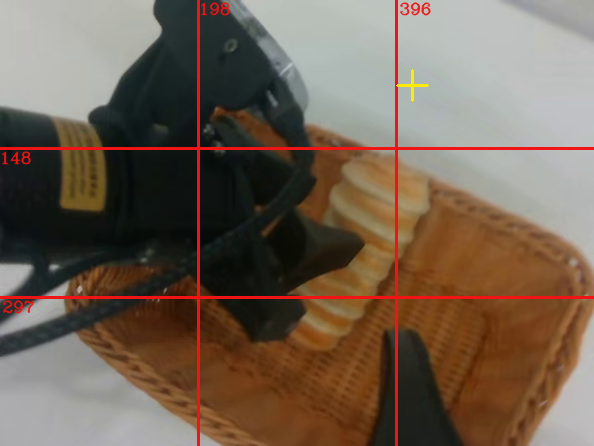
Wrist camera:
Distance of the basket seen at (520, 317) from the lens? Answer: Approximately 38.0cm
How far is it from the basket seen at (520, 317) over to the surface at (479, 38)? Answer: Approximately 25.0cm
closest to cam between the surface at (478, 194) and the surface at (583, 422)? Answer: The surface at (583, 422)
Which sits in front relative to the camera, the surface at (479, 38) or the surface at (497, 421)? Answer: The surface at (497, 421)
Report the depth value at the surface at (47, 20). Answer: Approximately 56.4cm
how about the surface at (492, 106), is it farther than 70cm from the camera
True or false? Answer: False
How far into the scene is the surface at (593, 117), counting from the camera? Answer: Approximately 45.6cm
